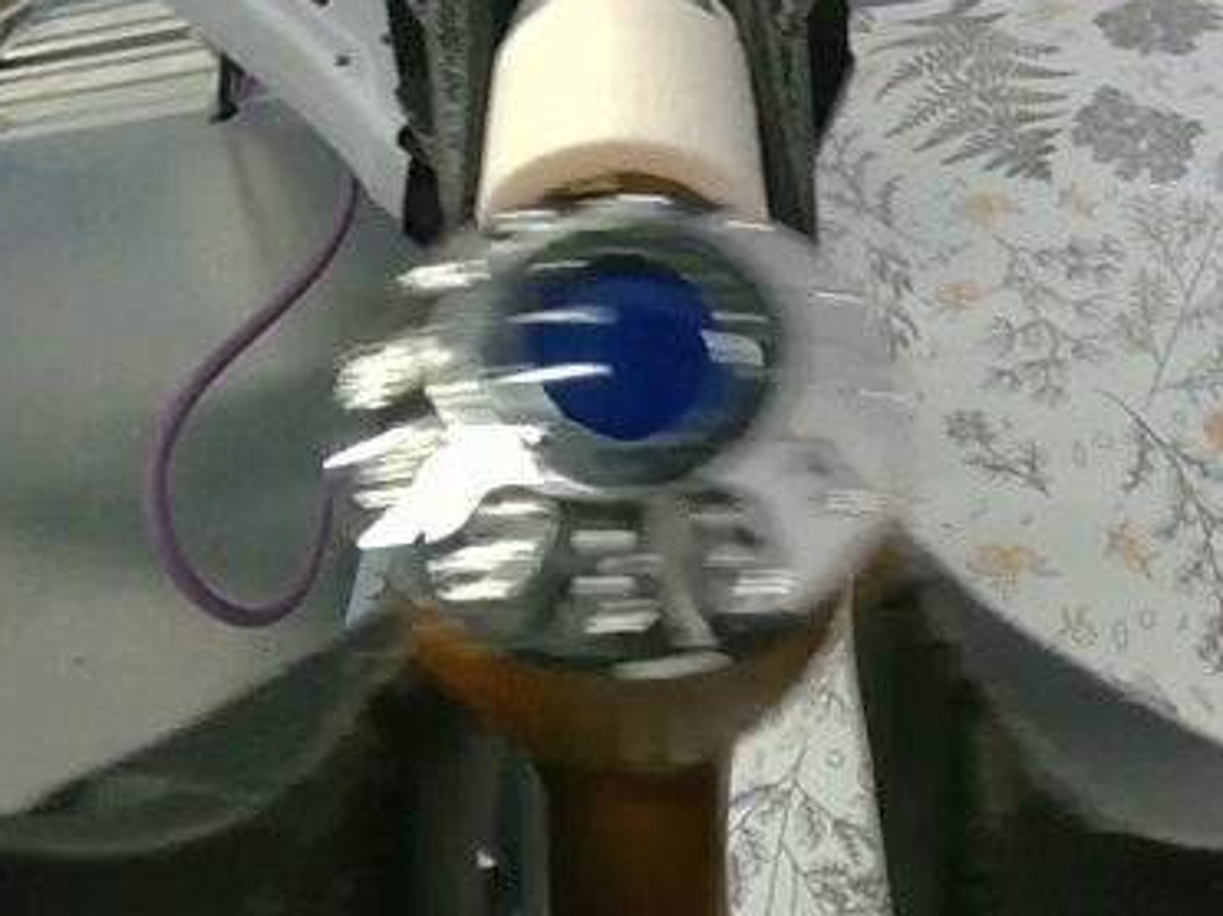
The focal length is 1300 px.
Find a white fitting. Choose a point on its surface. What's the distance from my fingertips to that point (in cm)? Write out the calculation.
Where the fingertips would meet: at (678, 546), depth ~ 14.9 cm
White fitting: at (618, 77), depth ~ 15.6 cm
Ahead = object depth - fingertip depth = 15.6 - 14.9 = 0.7 cm
Right of the fingertips ~ -0.7 cm
Down from the fingertips ~ -5.6 cm
Total distance = sqrt(ahead**2 + right**2 + down**2) = sqrt(0.7**2 + (-0.7)**2 + (-5.6)**2) = 5.7 cm
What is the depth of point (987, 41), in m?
0.674
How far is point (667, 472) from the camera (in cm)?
8.2
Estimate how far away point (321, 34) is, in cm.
45.9
